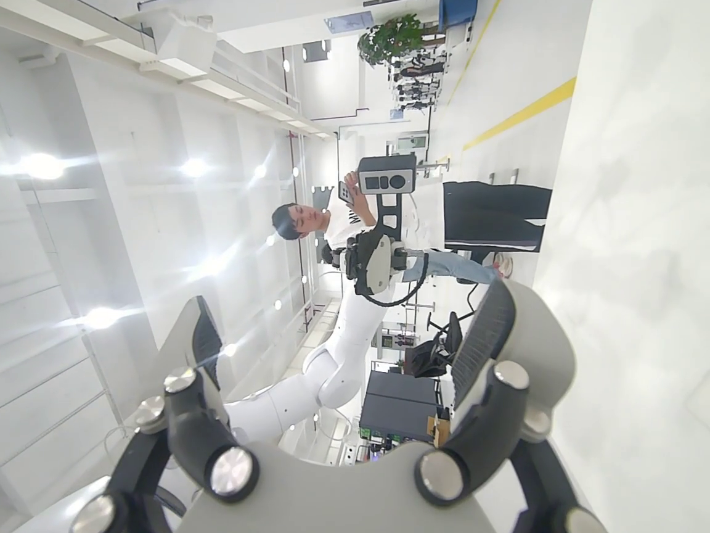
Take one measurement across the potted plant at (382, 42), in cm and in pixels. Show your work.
Real size ~ 114.3 cm
Edges: (359, 52), (425, 27)
Apparent size = sqrt((425 - 359)**2 + (52 - 27)**2) = 71 px
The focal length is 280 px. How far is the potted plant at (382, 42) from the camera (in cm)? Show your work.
Depth = focal length * real size / apparent size = 280 * 114.3 / 71 = 450.8 cm
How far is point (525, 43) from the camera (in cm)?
236.3
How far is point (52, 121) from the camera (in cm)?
345.4
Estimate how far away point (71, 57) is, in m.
3.471
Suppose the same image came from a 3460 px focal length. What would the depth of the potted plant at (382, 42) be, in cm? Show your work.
Depth = focal length * real size / apparent size = 3460 * 114.3 / 71 = 5570.1 cm
